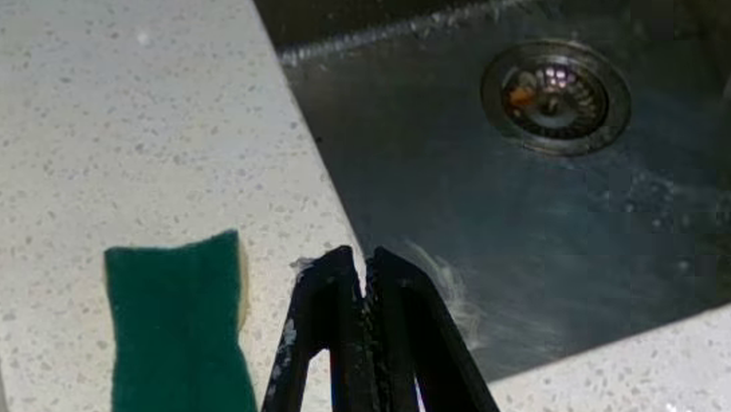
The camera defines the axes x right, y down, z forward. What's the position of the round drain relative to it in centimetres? (21.8, -17.5, 70.2)
